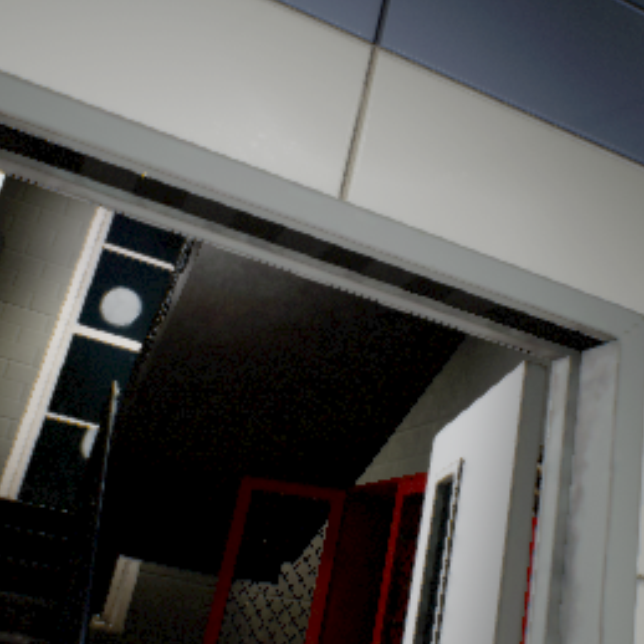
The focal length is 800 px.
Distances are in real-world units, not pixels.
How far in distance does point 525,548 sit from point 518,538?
27 mm

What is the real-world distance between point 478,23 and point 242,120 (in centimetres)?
70

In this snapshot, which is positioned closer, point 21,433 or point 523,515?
point 523,515

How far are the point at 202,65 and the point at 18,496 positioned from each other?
6407 mm

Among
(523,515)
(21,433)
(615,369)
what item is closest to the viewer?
(615,369)

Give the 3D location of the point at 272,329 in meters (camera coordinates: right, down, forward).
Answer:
(-0.26, 0.03, 4.27)

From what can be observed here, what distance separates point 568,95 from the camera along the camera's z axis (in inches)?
77.1

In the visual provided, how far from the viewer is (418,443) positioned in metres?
4.46

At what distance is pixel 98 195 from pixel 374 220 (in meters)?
0.55

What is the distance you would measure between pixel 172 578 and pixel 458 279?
631 centimetres

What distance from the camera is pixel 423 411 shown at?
14.8 feet

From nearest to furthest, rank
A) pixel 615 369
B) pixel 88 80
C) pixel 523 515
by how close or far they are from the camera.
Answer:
1. pixel 88 80
2. pixel 615 369
3. pixel 523 515

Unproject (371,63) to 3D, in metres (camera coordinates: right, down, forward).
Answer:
(0.11, -0.58, 1.77)

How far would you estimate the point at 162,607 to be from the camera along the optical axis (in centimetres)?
719

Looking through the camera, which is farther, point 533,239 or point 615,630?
point 533,239

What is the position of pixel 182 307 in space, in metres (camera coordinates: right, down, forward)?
(-0.71, -0.09, 4.16)

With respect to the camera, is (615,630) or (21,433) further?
(21,433)

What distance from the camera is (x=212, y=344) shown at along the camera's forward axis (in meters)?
4.34

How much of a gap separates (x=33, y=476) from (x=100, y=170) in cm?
634

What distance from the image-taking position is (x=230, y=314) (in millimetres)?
4196

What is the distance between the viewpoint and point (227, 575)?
14.5ft

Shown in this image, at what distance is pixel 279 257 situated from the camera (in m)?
1.68

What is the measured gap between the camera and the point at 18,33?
1492mm
